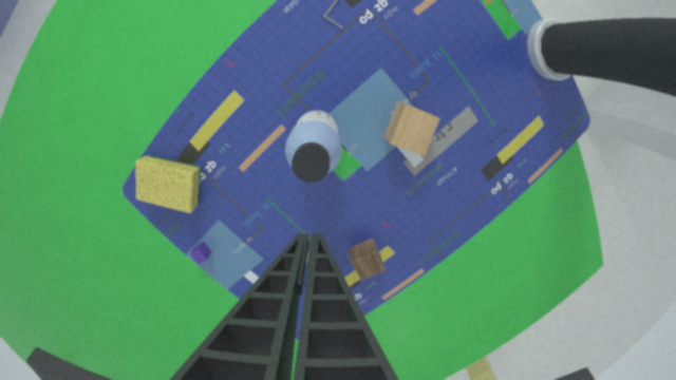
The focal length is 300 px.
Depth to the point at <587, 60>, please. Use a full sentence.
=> The point at <587, 60> sits 9.3 inches from the camera.
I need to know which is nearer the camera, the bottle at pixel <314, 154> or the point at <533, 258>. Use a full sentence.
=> In the depth comparison of the bottle at pixel <314, 154> and the point at <533, 258>, the closer one is the bottle at pixel <314, 154>.
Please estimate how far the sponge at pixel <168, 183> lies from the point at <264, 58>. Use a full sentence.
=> The distance of the sponge at pixel <168, 183> from the point at <264, 58> is about 7.9 inches.
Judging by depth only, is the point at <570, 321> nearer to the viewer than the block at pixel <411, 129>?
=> No
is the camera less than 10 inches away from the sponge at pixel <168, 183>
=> No
